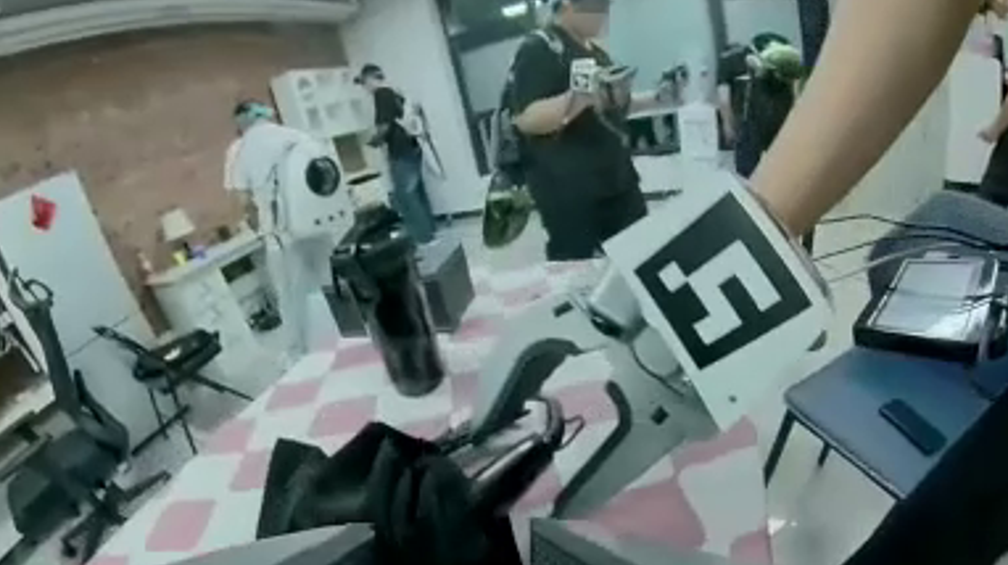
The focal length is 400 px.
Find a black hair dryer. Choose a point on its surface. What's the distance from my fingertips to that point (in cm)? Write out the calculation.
Where the fingertips would meet: at (483, 510), depth ≈ 11.0 cm
Black hair dryer: at (376, 275), depth ≈ 37.9 cm
Ahead = object depth - fingertip depth = 37.9 - 11.0 = 26.9 cm
Right of the fingertips ≈ -8.5 cm
Down from the fingertips ≈ -10.3 cm
Straight-line distance = √(ahead² + right² + down²) = √(26.9² + (-8.5)² + (-10.3)²) = 30.0 cm
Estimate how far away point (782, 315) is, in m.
0.118
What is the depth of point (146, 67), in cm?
215.3
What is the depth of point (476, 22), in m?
3.491
